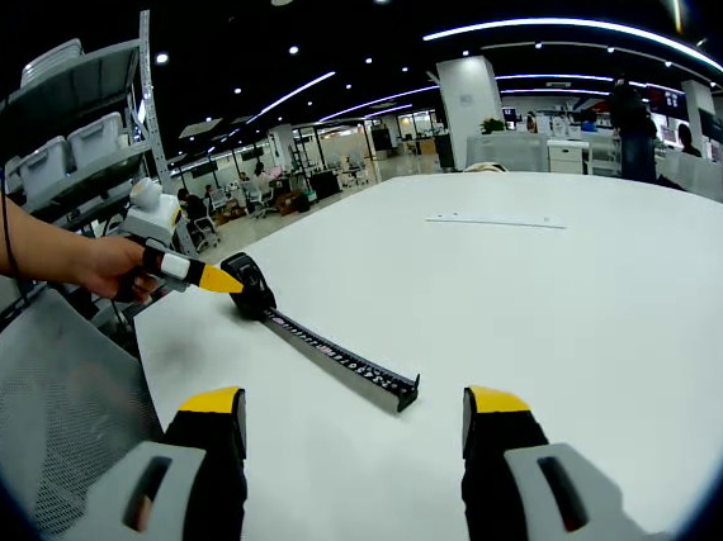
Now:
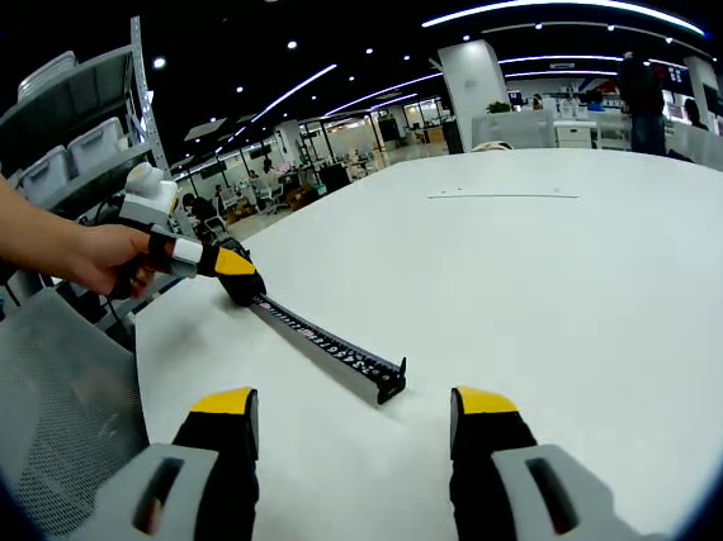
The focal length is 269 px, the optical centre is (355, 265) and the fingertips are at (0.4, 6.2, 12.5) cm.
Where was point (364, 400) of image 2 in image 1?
[383, 410]
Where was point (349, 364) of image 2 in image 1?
[369, 379]
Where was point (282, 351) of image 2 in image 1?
[297, 364]
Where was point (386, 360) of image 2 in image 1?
[401, 376]
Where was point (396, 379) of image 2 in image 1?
[411, 392]
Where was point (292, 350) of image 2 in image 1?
[308, 363]
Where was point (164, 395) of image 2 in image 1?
[175, 402]
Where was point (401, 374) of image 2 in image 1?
[415, 387]
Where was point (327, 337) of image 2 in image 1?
[346, 354]
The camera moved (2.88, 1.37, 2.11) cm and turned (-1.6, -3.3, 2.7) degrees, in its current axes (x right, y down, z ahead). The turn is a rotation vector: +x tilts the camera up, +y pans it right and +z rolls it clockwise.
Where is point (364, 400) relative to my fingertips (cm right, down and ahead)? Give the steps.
In image 1: (383, 410)
Lens distortion: too large to triangulate
Depth by eye: about 15.8 cm
Right of the camera: about 0.6 cm
Down from the camera: about 8.8 cm
From the fingertips = (right, down, depth) - fingertips = (0.6, 8.8, 15.8) - (0.4, 6.2, 12.5) = (0.2, 2.6, 3.3) cm
Is that point where the fingertips would close? no
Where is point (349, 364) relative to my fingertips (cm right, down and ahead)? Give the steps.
In image 1: (369, 379)
Lens distortion: small
Corrected for the turn = (369, 379) rotated by (1.6, 3.3, -2.7) degrees = (390, 370)
Disparity in x = 390 - 349 = 41 px
Pixels from centre = 390 - 355 = 35 px
Depth = (focal length * move right - pixels from centre * move ahead) / disparity = (269 * 2.88 - 35 * 2.11) / 41 = (774.72 - 73.85) / 41 = 700.87 / 41 = 17.1 cm
Right of the camera: about -0.4 cm
Down from the camera: about 6.6 cm
From the fingertips = (right, down, depth) - fingertips = (-0.4, 6.6, 17.1) - (0.4, 6.2, 12.5) = (-0.8, 0.4, 4.6) cm
Is that point where the fingertips would close? no
